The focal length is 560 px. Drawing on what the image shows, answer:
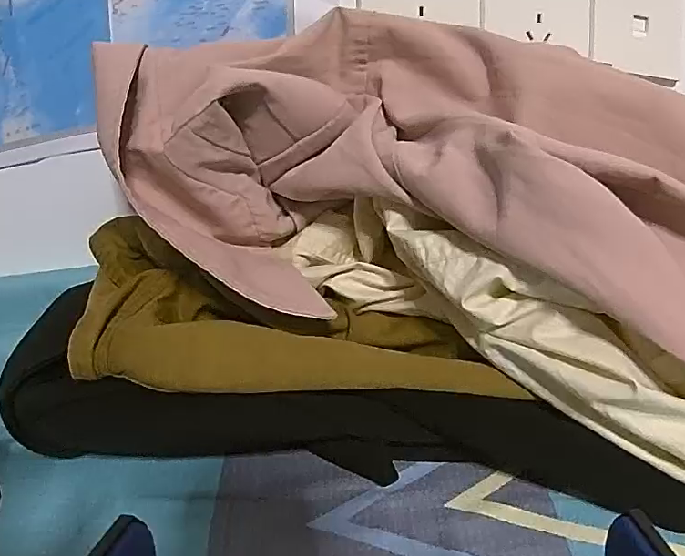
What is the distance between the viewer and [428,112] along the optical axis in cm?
28.6

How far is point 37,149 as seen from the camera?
39.1 centimetres

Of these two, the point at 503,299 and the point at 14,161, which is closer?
the point at 503,299

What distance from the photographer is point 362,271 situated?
29.8cm

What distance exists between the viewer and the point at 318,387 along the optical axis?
25.9cm

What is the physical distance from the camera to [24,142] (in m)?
0.388

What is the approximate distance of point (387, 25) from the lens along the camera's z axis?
29.4cm

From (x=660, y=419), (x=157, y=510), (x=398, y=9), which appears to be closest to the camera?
(x=660, y=419)

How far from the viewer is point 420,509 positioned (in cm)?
25.0

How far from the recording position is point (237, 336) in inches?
10.90

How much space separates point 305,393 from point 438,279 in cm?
8.4

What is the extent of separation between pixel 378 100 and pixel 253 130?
0.226 ft

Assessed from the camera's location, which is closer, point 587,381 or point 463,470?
point 587,381

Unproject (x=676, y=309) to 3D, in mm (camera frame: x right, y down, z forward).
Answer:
(132, 9, 194)

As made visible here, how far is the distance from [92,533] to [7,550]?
0.052 meters

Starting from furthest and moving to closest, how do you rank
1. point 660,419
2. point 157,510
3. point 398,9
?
point 398,9 > point 157,510 > point 660,419

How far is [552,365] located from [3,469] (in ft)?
1.021

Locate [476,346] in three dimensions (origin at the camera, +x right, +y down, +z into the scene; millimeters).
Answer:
(61, 30, 248)

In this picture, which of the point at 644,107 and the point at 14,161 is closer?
the point at 644,107

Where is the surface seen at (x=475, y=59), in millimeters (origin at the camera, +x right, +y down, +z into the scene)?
(69, -120, 281)

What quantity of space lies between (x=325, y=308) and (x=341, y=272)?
30mm

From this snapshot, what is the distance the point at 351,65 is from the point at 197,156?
0.103 m

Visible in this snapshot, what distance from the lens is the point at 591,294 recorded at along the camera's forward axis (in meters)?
0.199
